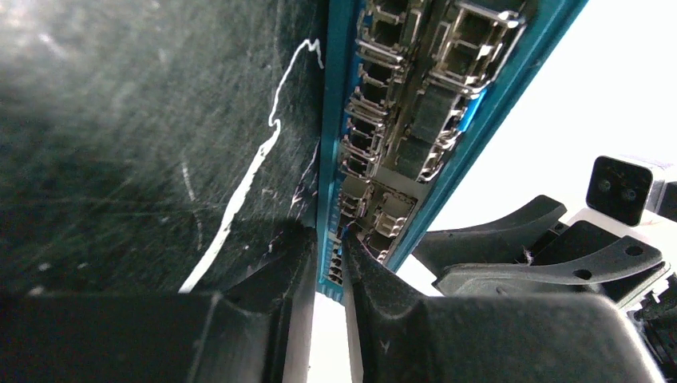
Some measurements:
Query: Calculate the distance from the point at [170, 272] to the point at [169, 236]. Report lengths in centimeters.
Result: 0.9cm.
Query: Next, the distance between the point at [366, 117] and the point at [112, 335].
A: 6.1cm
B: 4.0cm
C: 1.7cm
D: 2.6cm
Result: A
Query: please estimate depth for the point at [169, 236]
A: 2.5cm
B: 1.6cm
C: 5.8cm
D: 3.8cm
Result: C
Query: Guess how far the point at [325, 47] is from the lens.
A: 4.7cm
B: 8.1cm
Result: B
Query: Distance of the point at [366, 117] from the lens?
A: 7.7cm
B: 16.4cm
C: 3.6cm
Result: A
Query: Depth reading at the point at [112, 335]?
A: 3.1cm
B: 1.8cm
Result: A
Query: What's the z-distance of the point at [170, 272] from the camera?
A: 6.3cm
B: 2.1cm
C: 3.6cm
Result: A
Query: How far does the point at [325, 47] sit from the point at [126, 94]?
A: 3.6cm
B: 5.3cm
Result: B
